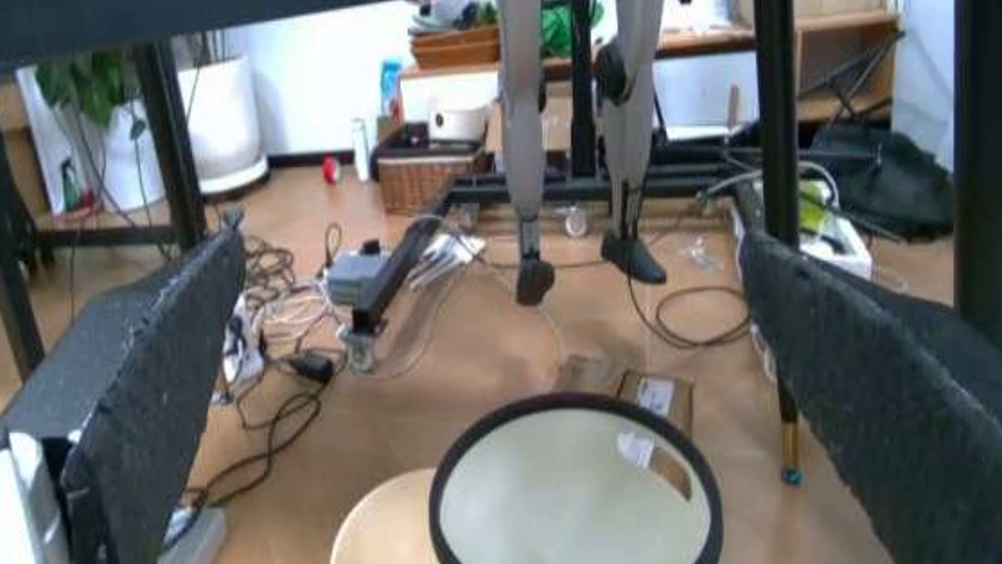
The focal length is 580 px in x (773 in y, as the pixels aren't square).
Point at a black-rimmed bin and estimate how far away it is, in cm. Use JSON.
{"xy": [579, 512], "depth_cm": 58.5}
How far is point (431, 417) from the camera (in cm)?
132.1
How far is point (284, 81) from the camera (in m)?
3.041
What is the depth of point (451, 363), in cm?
148.5
